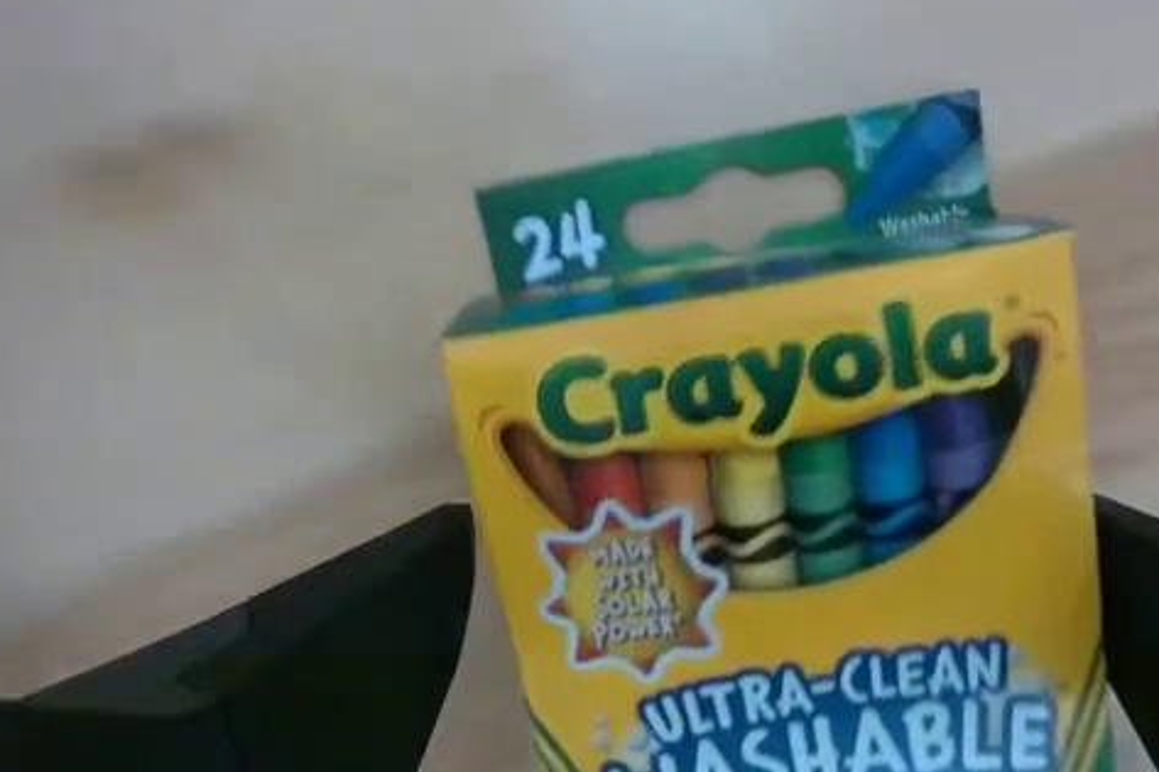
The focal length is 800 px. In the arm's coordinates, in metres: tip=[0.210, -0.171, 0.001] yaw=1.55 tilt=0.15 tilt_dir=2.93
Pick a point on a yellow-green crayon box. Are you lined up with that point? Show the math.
Yellow-green crayon box: at (797, 501)
Where the gripper would land: (767, 535)
Error right in the image ≈ 0.001 m
Error up in the image ≈ 0.012 m
Image right, in the arm's axes = (cos(yaw), sin(yaw)) = (cos(1.55), sin(1.55)) = (0.021, 1.000)
Image up, in the arm's axes = (-sin(yaw), cos(yaw)) = (-1.000, 0.021)
Move = error right * image right + error up * image up = 0.001 * (0.021, 1.000) + 0.012 * (-1.000, 0.021) = (-0.012, 0.001) m
Goal = tip + move = (0.210, -0.171) + (-0.012, 0.001) = (0.198, -0.170) m
Distance to move = sqrt((-0.012)^2 + 0.001^2) = 0.012 m
Lined up (within 0.02 m)? 0.012 < 0.02, so yes
